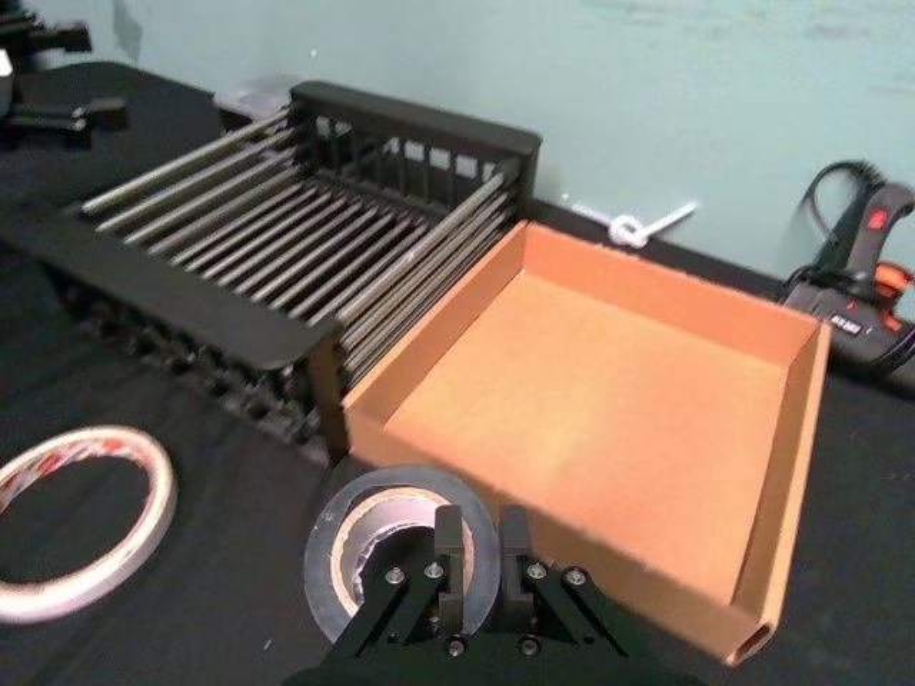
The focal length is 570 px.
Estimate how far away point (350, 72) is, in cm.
55.5
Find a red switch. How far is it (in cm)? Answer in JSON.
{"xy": [878, 217], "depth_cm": 33.0}
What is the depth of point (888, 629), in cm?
23.7
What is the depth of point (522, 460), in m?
0.297
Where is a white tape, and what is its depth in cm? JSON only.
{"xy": [26, 603], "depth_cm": 22.9}
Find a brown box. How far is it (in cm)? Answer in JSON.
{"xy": [631, 399], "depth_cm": 33.0}
